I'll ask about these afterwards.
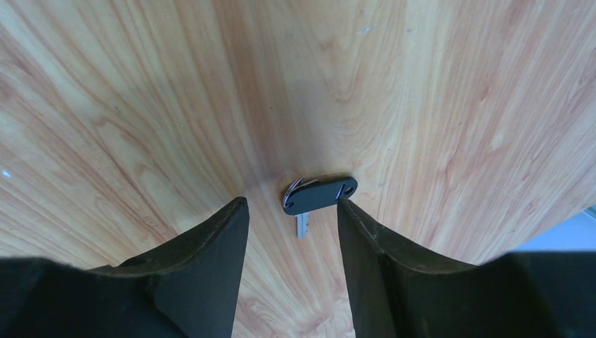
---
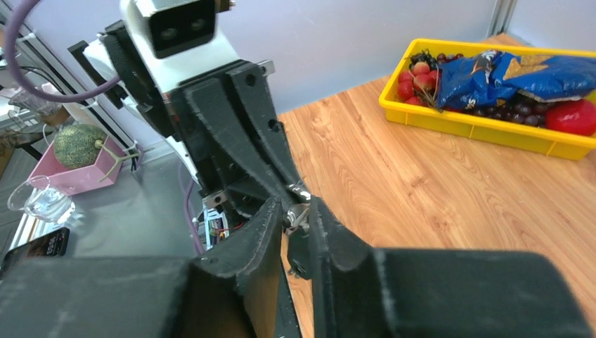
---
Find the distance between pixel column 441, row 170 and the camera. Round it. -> 57 cm
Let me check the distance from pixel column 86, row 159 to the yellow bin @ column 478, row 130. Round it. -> 85 cm
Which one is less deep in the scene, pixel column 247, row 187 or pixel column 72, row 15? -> pixel column 247, row 187
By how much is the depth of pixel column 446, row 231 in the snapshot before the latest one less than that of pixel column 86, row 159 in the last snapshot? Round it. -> 39 cm
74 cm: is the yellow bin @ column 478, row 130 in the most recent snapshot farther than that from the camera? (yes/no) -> no
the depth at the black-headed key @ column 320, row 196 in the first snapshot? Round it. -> 17 cm
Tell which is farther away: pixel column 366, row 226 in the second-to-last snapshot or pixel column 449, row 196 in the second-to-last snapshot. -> pixel column 449, row 196 in the second-to-last snapshot
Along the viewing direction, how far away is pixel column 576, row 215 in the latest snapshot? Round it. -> 46 cm
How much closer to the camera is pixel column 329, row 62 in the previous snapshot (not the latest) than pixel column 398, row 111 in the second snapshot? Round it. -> 50 cm
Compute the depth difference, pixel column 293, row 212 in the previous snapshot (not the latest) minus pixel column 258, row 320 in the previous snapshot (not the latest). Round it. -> -9 cm
